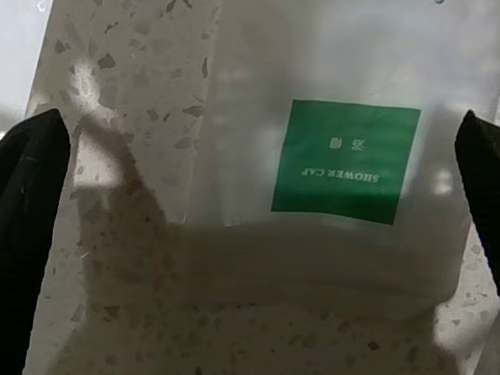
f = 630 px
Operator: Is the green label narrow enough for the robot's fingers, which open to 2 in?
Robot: Yes
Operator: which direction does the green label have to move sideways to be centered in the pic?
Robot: Left
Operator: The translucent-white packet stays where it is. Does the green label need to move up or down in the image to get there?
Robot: Up
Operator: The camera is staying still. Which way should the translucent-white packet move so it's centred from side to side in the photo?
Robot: Left
